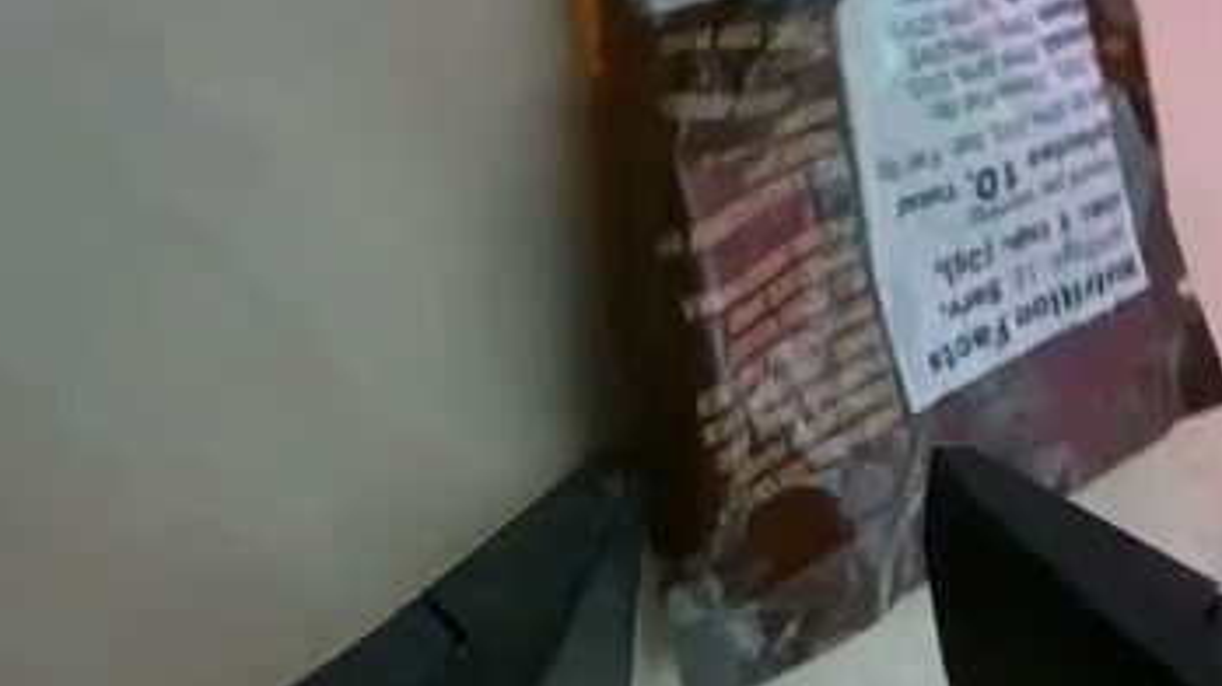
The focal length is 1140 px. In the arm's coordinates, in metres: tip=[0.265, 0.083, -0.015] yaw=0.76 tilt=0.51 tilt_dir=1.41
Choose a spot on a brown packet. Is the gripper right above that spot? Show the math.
Brown packet: at (898, 288)
Where the gripper would land: (783, 494)
Gap right in the image: about 0.010 m
Gap up in the image: about 0.019 m
Image right, in the arm's axes = (cos(yaw), sin(yaw)) = (cos(0.76), sin(0.76)) = (0.725, 0.689)
Image up, in the arm's axes = (-sin(yaw), cos(yaw)) = (-0.689, 0.725)
Move = gap right * image right + gap up * image up = 0.010 * (0.725, 0.689) + 0.019 * (-0.689, 0.725) = (-0.006, 0.021) m
New position = tip + move = (0.265, 0.083) + (-0.006, 0.021) = (0.259, 0.104) m
Length of the move = sqrt((-0.006)^2 + 0.021^2) = 0.022 m
Lined up (within 0.02 m)? 0.022 >= 0.02, so no
